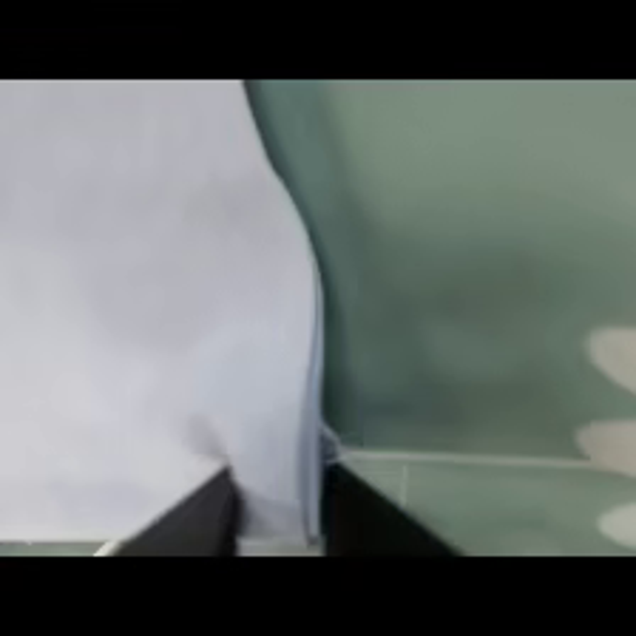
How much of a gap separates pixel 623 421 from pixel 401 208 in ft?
0.211

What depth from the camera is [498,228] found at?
0.122 m

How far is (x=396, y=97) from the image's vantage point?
118mm

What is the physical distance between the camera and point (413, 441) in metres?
0.167

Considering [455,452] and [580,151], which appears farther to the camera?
[455,452]

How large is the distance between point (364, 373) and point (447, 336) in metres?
0.025

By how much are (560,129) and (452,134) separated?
0.70 inches

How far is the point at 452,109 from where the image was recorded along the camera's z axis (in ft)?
0.375

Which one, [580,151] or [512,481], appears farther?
[512,481]

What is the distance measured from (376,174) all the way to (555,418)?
0.220ft

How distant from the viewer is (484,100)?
111 mm

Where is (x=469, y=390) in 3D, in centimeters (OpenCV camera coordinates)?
(4.5, 0.9, 15.1)

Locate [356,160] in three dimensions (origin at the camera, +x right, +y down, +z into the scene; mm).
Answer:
(16, -38, 128)

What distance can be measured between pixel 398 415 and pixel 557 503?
42 millimetres

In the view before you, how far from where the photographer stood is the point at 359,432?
6.81 inches

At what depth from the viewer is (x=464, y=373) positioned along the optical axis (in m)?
0.149

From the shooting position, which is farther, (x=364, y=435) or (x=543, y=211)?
(x=364, y=435)

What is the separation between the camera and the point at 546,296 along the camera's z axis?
12.9 cm

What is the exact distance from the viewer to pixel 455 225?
126 millimetres

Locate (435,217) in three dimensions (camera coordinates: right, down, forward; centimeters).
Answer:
(3.1, -2.7, 12.7)
